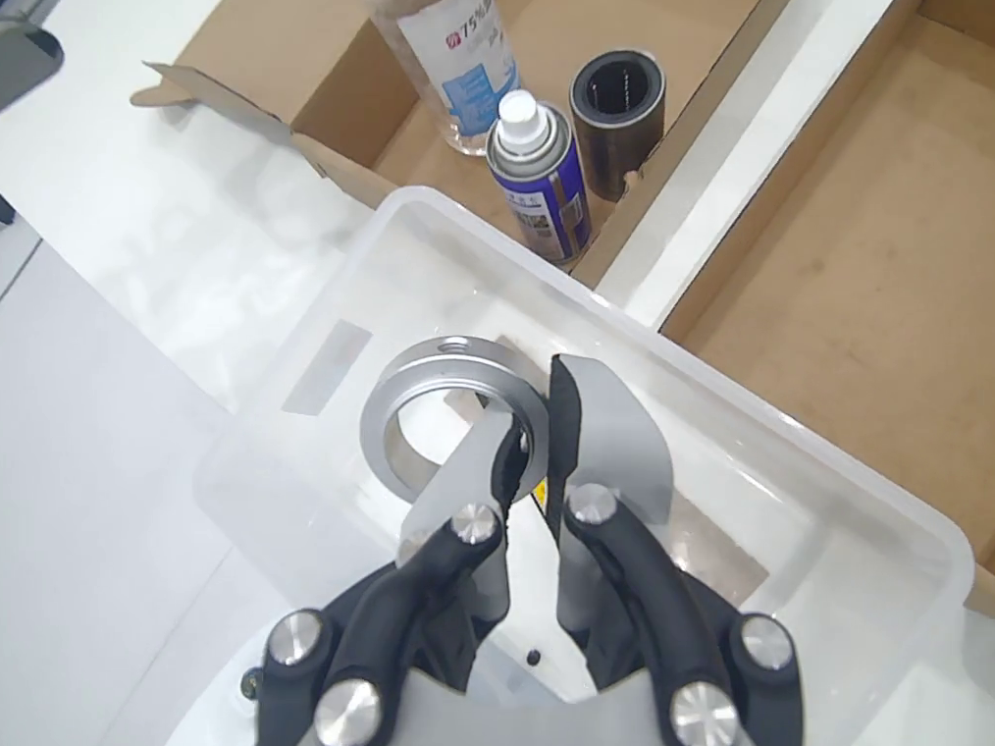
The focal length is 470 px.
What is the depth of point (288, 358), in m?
0.23
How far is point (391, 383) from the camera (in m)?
0.11
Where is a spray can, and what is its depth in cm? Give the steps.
Position in the image: (530, 152)
Edges: (502, 187), (580, 167)
Span in the image = √((580 - 502)² + (187 - 167)²) = 81 px
True span ≈ 4.1 cm
Distance = focal length · true span / span in the image = 470 · 4.1 / 81 = 23.8 cm
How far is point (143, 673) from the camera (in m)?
1.12
